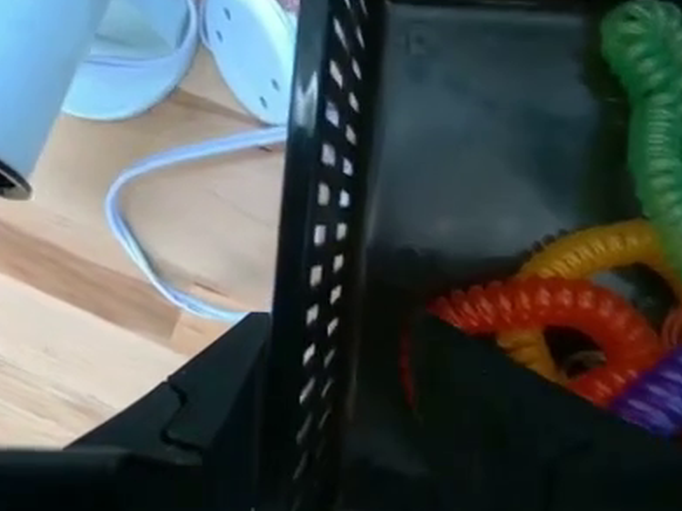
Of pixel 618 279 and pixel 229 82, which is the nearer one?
pixel 618 279

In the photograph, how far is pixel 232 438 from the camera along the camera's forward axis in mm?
71

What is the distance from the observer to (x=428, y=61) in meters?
0.144

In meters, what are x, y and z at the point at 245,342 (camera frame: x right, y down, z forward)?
(-0.015, 0.014, 0.088)

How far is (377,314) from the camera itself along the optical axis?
0.147 metres

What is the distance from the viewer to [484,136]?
0.471 feet

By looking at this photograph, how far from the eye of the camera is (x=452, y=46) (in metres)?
0.143

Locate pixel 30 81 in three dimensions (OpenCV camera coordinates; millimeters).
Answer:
(-96, -54, 165)

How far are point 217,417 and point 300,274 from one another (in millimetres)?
34

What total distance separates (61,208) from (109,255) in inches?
1.47

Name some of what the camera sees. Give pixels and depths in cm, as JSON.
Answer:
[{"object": "black basket", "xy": [461, 253], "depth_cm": 14.4}]

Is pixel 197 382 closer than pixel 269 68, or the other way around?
pixel 197 382

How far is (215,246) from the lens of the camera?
0.300m

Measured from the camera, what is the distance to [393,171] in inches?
5.76

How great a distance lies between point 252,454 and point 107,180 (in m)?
0.253

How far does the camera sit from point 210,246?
0.300m

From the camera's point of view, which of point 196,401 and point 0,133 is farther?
point 0,133

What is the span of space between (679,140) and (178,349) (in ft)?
0.818
